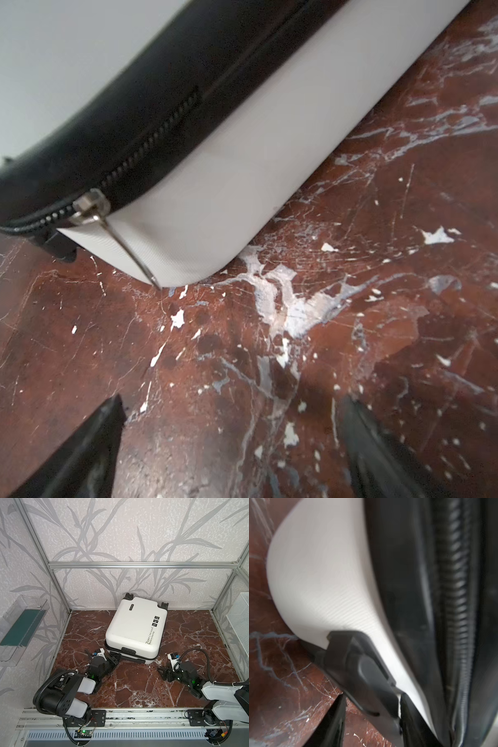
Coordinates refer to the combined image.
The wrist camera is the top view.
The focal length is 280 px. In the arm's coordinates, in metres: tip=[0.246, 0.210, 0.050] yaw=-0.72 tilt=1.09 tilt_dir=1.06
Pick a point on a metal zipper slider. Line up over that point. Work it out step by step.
Metal zipper slider: pixel (89, 209)
Spot straight below the gripper: (260, 420)
Error right in the image ≈ -0.024 m
Error up in the image ≈ 0.050 m
Image right, in the arm's axes = (cos(yaw), sin(yaw)) = (cos(-0.72), sin(-0.72)) = (0.752, -0.659)
Image up, in the arm's axes = (-sin(yaw), cos(yaw)) = (0.659, 0.752)
Move = error right × image right + error up × image up = -0.024 × (0.752, -0.659) + 0.050 × (0.659, 0.752) = (0.015, 0.053) m
New position = tip + move = (0.246, 0.210) + (0.015, 0.053) = (0.261, 0.263) m
Length of the move = √(0.015² + 0.053²) = 0.055 m
Lined up before moving (within 0.02 m)? 0.055 ≥ 0.02, so no
